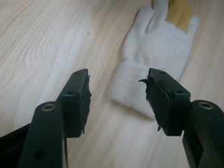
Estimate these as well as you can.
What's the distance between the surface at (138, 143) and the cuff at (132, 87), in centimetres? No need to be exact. 7 cm
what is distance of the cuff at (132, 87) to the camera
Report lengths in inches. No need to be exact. 7 in
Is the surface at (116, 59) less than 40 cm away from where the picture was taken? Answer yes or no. Yes
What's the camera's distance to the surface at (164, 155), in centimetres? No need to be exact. 18 cm
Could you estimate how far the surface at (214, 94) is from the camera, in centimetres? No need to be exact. 22 cm
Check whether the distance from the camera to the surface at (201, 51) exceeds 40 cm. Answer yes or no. No
